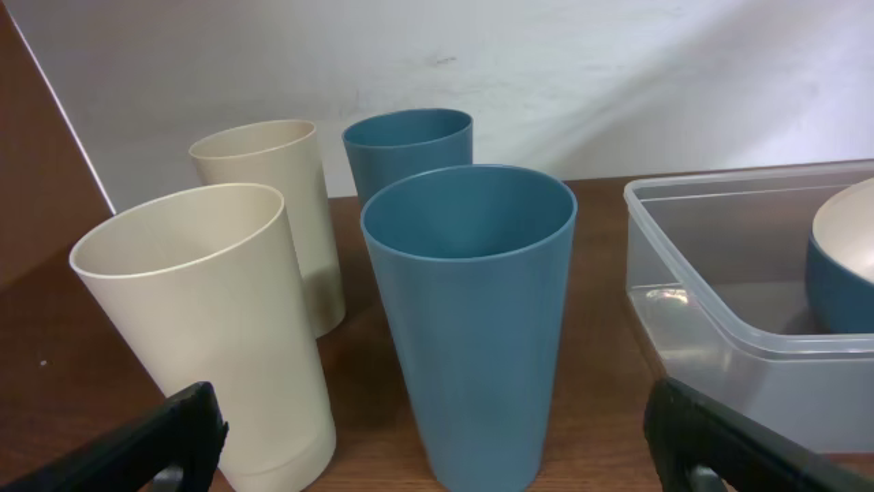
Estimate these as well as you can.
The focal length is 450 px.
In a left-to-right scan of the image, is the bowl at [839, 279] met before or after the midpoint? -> after
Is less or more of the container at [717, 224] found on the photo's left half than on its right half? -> less
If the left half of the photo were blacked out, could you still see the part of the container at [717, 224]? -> yes
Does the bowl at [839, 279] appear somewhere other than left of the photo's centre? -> yes
